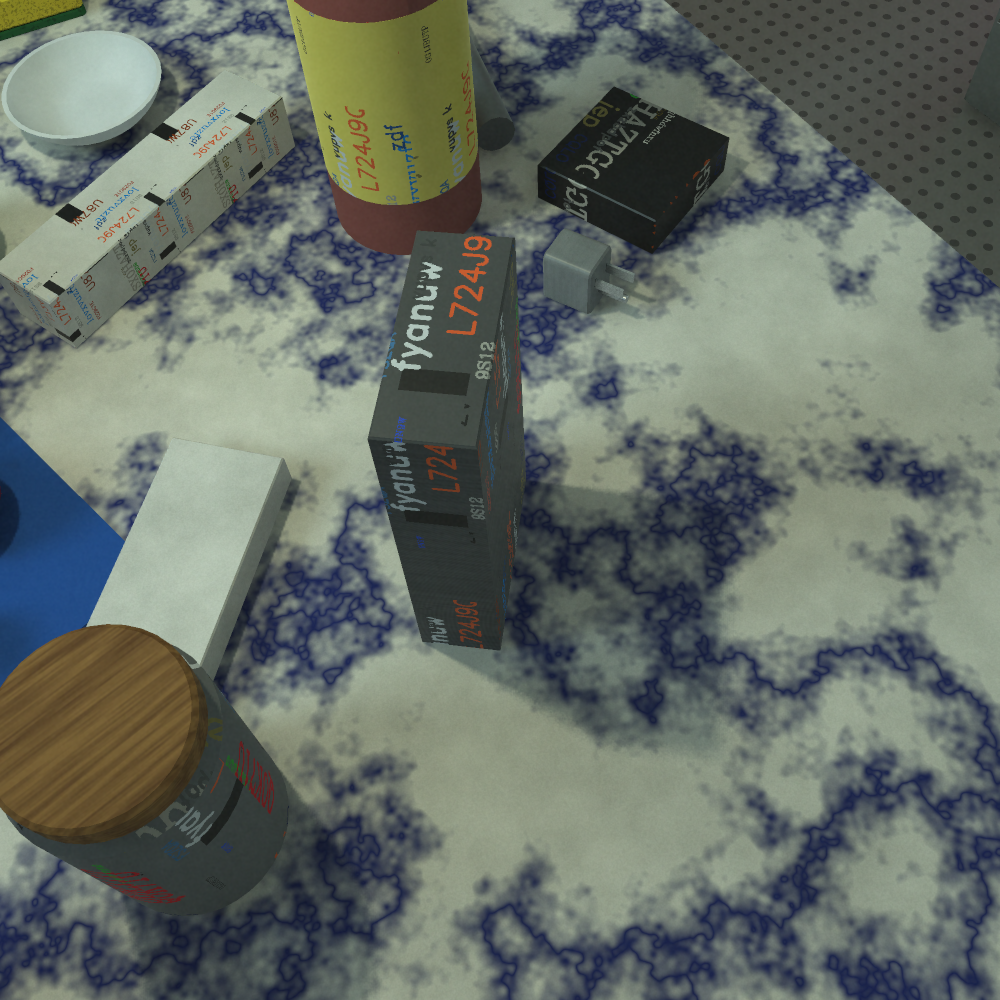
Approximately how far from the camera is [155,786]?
0.353 m

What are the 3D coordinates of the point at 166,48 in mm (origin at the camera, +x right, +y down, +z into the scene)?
(-226, -305, 744)

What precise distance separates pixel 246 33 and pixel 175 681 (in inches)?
21.20

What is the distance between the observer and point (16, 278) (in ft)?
1.948

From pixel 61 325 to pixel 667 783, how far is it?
0.400 m

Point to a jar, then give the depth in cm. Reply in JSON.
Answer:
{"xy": [138, 771], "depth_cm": 35.6}

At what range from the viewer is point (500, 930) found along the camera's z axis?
0.455 m

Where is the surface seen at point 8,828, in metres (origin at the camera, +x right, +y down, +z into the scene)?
(-0.216, 0.145, 0.485)

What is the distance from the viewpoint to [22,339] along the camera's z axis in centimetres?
62.3

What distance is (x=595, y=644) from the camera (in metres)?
0.516

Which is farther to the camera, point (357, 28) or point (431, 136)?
point (431, 136)

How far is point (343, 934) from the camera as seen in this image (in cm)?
45.7

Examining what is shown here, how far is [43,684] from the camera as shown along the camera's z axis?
372mm

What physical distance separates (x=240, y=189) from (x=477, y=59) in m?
0.169

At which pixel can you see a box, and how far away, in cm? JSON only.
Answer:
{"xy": [146, 208], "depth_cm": 61.6}

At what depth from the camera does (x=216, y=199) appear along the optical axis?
0.654 m

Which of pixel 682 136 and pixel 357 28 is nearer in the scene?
pixel 357 28

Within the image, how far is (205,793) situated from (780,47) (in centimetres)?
193.2
